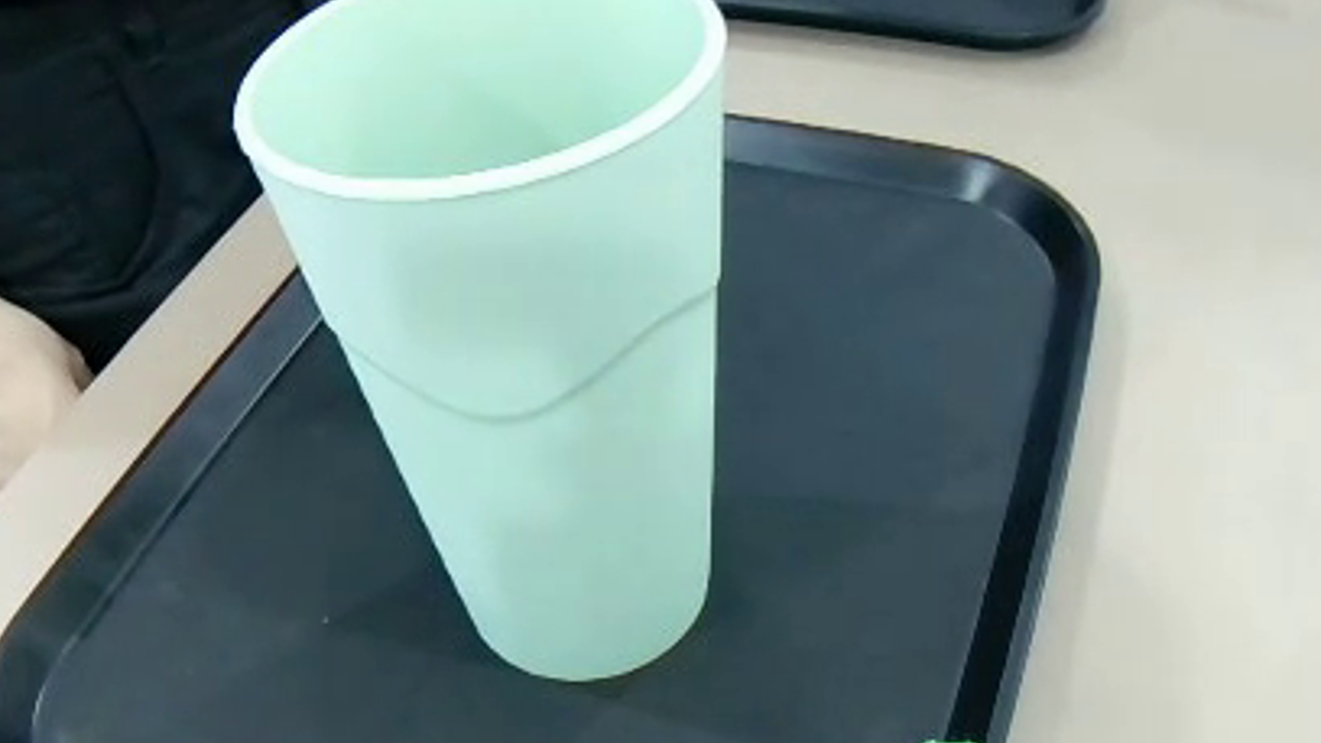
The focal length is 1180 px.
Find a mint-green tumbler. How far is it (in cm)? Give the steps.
Location: (527, 98)
Endpoints: (321, 308), (714, 317)
Apparent span = √((714 − 321)² + (317 − 308)²) = 393 px
True span ≈ 7.4 cm
Depth = focal length × true span ÷ apparent span = 1180 × 7.4 ÷ 393 = 22.2 cm
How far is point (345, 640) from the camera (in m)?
0.314
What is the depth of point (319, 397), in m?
0.377
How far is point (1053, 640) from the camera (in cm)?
28.7
